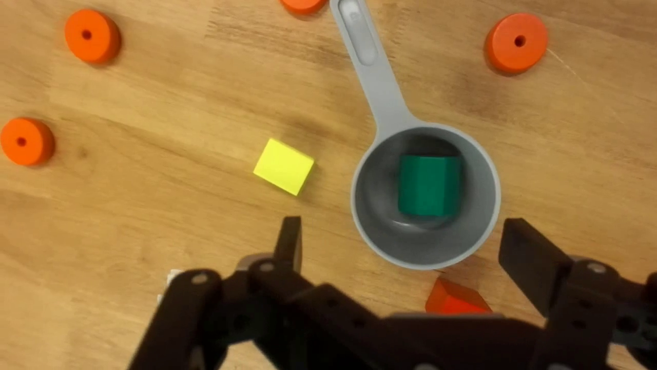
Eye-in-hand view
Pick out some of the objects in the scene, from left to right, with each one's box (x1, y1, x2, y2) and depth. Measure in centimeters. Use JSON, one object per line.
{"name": "orange wooden wheel", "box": [0, 118, 54, 166], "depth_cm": 28.5}
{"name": "orange wooden wheel", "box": [65, 9, 121, 64], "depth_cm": 27.4}
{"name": "yellow block", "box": [254, 139, 314, 195], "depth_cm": 25.2}
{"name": "gray measuring cup", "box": [331, 0, 501, 270], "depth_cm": 25.5}
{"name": "green block", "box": [398, 155, 461, 216], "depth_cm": 23.5}
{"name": "red block", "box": [425, 278, 492, 314], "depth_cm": 25.4}
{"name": "orange wooden wheel", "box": [486, 13, 548, 73], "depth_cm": 25.1}

